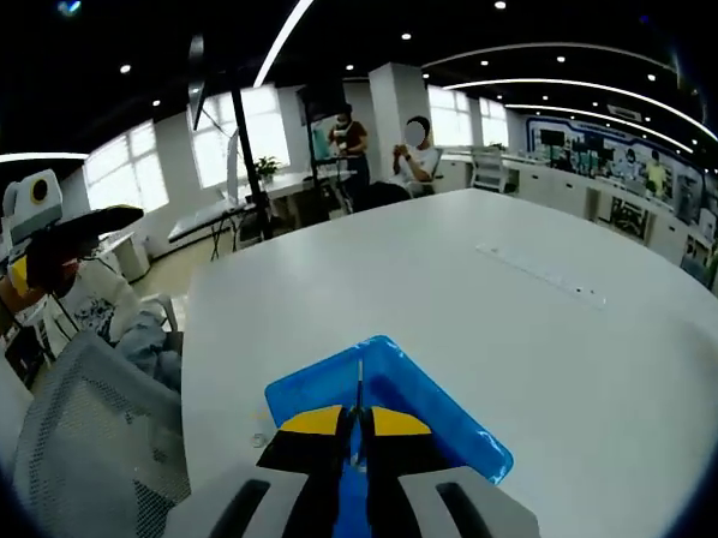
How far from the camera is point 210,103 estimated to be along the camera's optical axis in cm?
287.4

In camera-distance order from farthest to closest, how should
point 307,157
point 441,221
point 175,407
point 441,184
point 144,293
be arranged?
point 307,157
point 441,184
point 144,293
point 441,221
point 175,407

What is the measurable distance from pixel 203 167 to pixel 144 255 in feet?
5.43

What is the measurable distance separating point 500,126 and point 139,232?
8396 millimetres

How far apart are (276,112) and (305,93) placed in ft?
8.09

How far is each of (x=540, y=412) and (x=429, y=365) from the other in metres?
0.14

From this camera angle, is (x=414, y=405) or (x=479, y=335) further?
(x=479, y=335)

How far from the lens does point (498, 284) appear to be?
37.1cm

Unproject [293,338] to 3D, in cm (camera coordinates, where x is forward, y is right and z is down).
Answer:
(32.1, -8.7, 9.1)

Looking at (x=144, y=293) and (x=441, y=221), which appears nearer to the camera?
(x=441, y=221)

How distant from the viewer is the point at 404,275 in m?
0.43

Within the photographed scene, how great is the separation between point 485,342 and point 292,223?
2761 mm

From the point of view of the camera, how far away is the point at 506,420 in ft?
0.57

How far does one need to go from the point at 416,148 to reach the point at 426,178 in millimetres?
312

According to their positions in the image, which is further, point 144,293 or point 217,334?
point 144,293

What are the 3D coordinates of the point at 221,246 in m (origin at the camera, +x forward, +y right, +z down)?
(3.115, -1.876, -0.327)

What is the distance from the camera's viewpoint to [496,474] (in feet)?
0.33

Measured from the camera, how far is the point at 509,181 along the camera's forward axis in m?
2.33

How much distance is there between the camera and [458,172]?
9.197 feet

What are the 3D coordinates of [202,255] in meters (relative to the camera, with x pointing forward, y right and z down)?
(3.060, -2.175, -0.222)

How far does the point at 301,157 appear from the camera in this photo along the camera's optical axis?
13.021 feet

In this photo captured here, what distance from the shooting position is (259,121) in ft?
11.19

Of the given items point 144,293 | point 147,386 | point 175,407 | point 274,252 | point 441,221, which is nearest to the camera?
point 147,386
